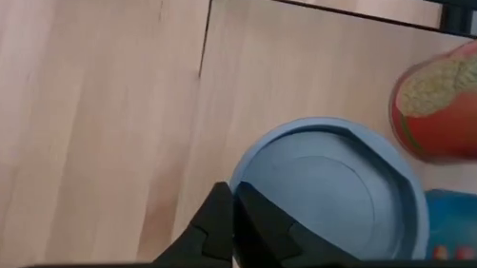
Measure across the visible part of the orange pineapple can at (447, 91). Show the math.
True size ~ 5.8 cm
Endpoints: (447, 53), (447, 160)
Apparent size = 160 - 53 = 107 px
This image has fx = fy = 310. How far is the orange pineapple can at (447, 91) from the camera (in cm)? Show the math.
Distance from the camera = focal length * true size / apparent size = 310 * 5.8 / 107 = 16.8 cm
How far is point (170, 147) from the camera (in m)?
0.33
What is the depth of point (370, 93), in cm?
19.1
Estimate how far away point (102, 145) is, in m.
0.33
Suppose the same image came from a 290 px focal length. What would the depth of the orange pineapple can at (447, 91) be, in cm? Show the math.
Distance from the camera = focal length * true size / apparent size = 290 * 5.8 / 107 = 15.7 cm
